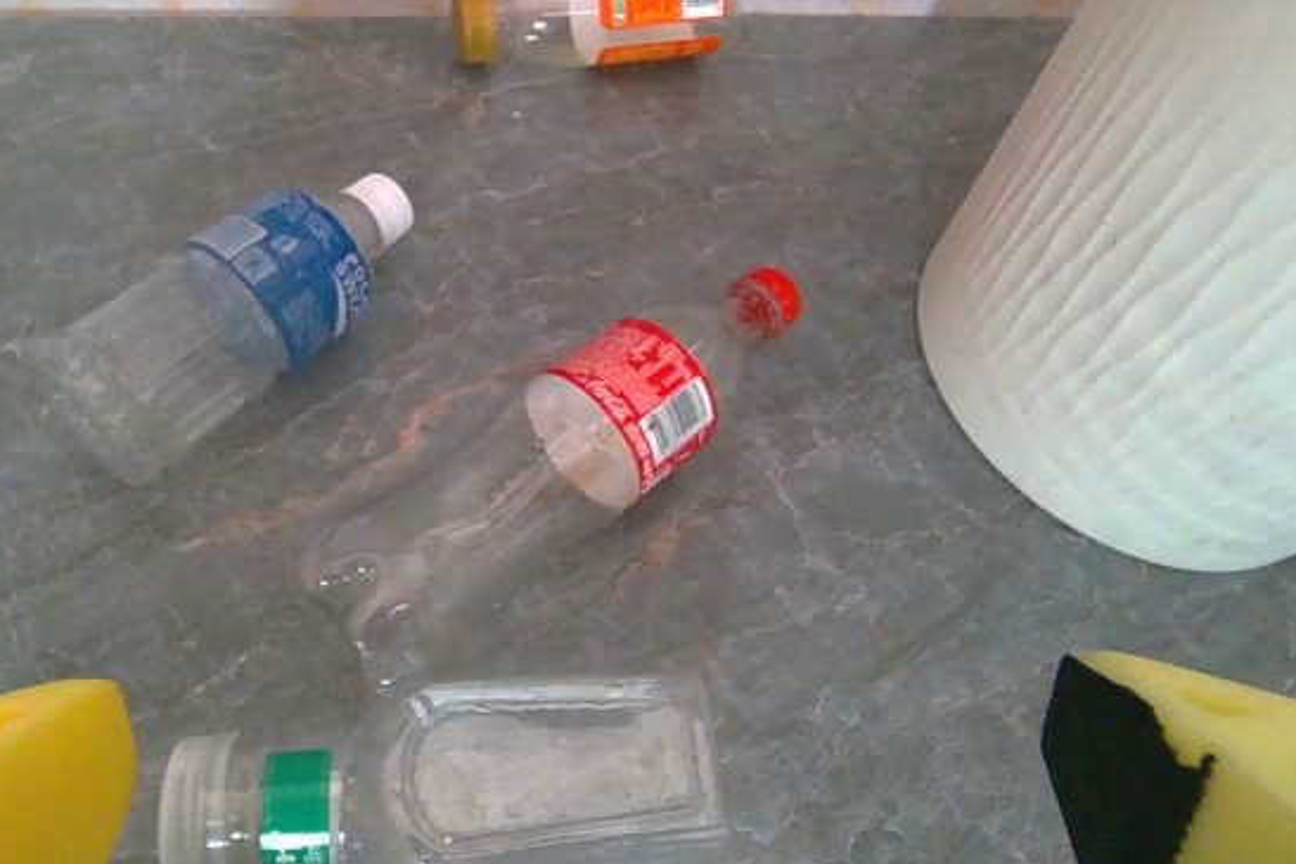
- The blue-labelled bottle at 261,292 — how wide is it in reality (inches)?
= 2.4
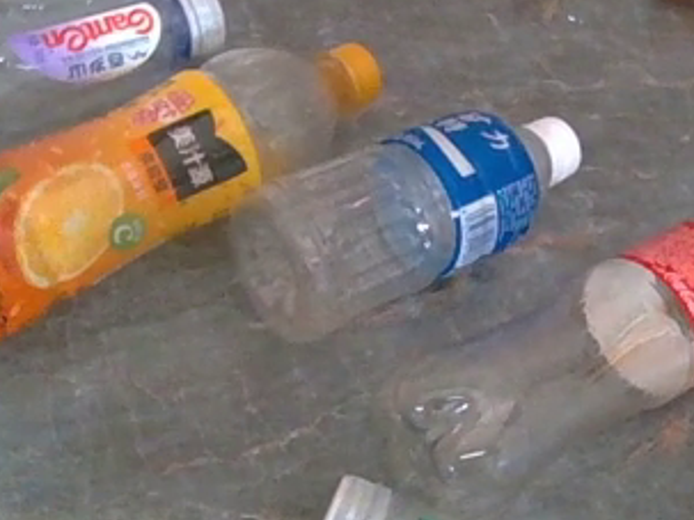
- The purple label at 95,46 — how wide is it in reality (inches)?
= 1.0
